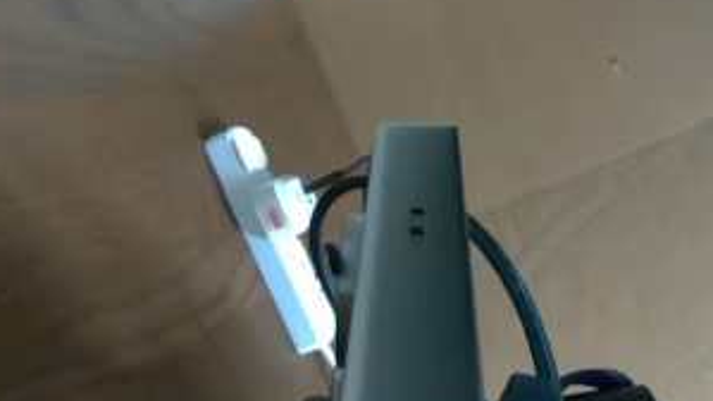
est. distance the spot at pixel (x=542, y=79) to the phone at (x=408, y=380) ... 97.2 cm
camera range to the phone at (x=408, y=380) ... 8.1 cm
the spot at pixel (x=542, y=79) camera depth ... 100.6 cm
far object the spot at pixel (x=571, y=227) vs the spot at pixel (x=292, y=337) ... the spot at pixel (x=571, y=227)
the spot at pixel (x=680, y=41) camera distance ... 94.2 cm
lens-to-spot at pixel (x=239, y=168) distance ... 67.5 cm
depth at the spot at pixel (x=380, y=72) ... 108.0 cm
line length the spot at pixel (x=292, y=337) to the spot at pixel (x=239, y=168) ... 15.5 cm
